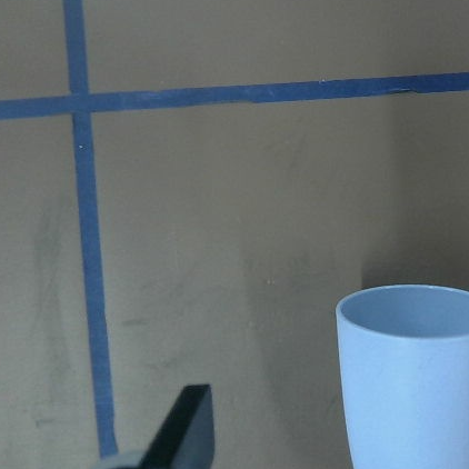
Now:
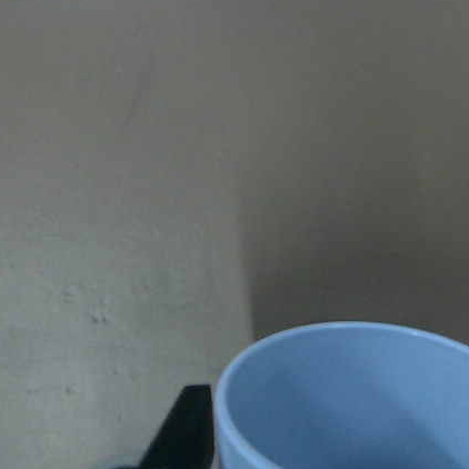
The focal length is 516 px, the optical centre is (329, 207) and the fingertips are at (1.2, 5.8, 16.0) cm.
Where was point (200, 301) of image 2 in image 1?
[325, 272]
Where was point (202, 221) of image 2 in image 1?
[329, 226]
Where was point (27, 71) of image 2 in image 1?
[236, 144]
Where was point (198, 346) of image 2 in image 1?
[323, 298]
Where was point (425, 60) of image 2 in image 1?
[453, 137]
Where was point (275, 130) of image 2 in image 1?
[372, 175]
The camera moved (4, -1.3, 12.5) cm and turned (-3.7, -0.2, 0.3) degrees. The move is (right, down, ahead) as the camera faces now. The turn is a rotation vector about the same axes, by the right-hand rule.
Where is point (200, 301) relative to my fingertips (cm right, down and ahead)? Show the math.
Match in image 1: (325, 272)
Lens distortion: small
Corrected for the turn = (325, 272) rotated by (3.7, 0.2, -0.3) degrees = (327, 238)
Parallax in x = 327 - 200 = 127 px
Pixels from centre = 327 - 329 = -2 px
Depth = (focal length × move right - pixels from centre × move ahead) / parallax = (516 × 4 - (-2) × 12.5) / 127 = (2064 - (-25)) / 127 = 2089 / 127 = 16.4 cm
Right of the camera = (x - centre x) × depth / focal length = (200 - 329) × 16.4 / 516 = -4.1 cm
Down from the camera = (y - centre y) × depth / focal length = (301 - 207) × 16.4 / 516 = 3.0 cm
Offset = (right, down, depth) - fingertips = (-4.1, 3.0, 16.4) - (1.2, 5.8, 16.0) = (-5.3, -2.8, 0.4) cm
Would closing now pinch that exact spot? no
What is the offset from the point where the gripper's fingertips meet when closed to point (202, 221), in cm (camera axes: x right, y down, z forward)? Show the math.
Match in image 1: (329, 226)
Lens distortion: small
Corrected for the turn = (329, 226) rotated by (3.7, 0.2, -0.3) degrees = (331, 193)
Parallax in x = 331 - 202 = 129 px
Pixels from centre = 331 - 329 = 2 px
Depth = (focal length × move right - pixels from centre × move ahead) / parallax = (516 × 4 - 2 × 12.5) / 129 = (2064 - 25) / 129 = 2039 / 129 = 15.8 cm
Right of the camera = (x - centre x) × depth / focal length = (202 - 329) × 15.8 / 516 = -3.9 cm
Down from the camera = (y - centre y) × depth / focal length = (221 - 207) × 15.8 / 516 = 0.4 cm
Offset = (right, down, depth) - fingertips = (-3.9, 0.4, 15.8) - (1.2, 5.8, 16.0) = (-5.1, -5.4, -0.2) cm
Would closing now pinch that exact spot? no
